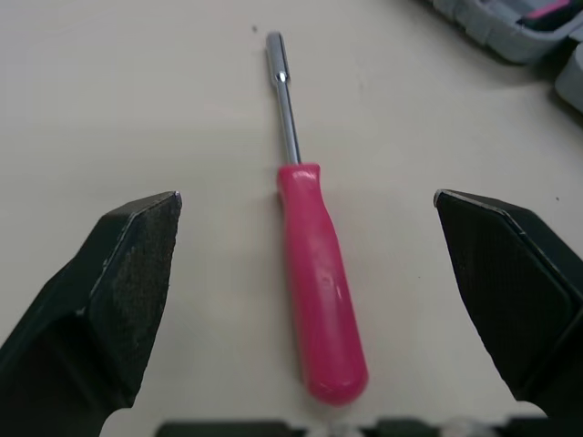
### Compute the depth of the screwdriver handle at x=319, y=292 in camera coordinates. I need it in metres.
About 0.127 m

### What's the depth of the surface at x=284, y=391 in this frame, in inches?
About 4.8 in

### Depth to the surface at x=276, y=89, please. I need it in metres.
About 0.197 m

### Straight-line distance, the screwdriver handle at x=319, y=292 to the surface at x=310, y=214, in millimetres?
About 33 mm

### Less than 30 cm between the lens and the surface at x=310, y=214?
Yes

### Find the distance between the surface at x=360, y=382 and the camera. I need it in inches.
About 4.5 in

